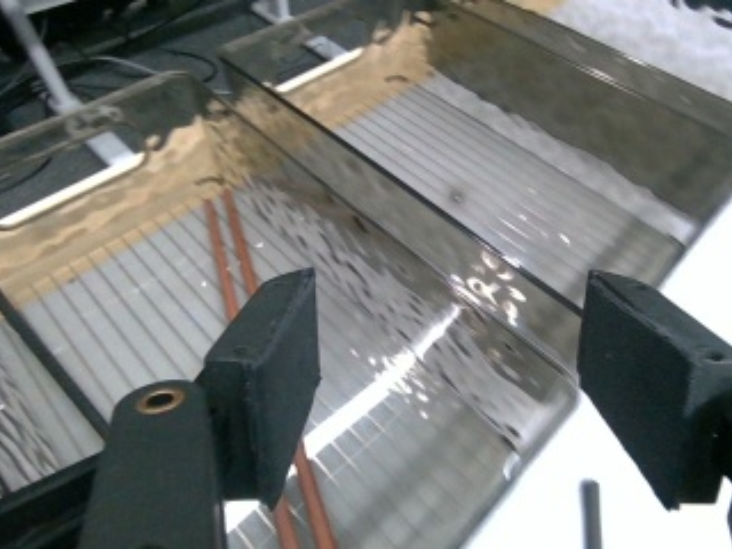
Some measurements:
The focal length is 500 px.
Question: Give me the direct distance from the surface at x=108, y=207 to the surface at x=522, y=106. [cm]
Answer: About 27.3 cm

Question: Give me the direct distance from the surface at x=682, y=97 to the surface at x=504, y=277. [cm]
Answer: About 17.7 cm

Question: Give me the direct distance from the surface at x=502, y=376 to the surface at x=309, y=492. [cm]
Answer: About 9.4 cm

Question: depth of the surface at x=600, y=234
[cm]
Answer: About 30.0 cm

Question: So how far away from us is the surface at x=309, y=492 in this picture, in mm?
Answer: About 211 mm

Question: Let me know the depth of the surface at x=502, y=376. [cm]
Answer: About 20.0 cm

